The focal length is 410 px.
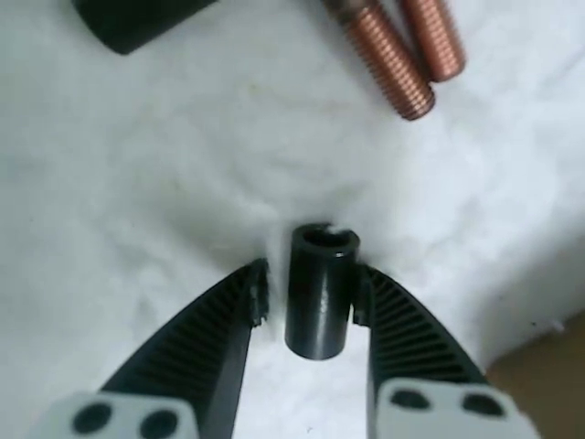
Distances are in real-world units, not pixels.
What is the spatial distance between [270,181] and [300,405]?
0.305 ft

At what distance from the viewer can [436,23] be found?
104mm

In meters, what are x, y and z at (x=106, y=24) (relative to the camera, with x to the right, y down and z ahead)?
(-0.048, -0.048, 0.101)

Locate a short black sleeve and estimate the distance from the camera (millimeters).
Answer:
[320,293], 122 millimeters

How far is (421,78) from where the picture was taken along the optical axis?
10.9 cm

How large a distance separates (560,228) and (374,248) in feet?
0.192

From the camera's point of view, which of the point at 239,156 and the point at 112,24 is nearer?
the point at 112,24

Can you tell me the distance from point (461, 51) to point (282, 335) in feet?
0.355

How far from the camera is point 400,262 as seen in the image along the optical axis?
0.135 m

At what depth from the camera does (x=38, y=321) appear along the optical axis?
0.140 metres

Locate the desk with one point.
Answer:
(136, 182)

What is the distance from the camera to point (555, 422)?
0.407 feet

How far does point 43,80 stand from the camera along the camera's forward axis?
0.372 feet

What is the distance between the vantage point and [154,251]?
13.6cm

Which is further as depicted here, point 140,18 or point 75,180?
point 75,180

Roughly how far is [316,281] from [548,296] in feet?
0.267

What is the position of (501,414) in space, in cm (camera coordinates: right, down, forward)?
(3.7, 3.6, 7.6)

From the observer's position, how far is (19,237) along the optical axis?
12.7cm

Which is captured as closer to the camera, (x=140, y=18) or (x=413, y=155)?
(x=140, y=18)
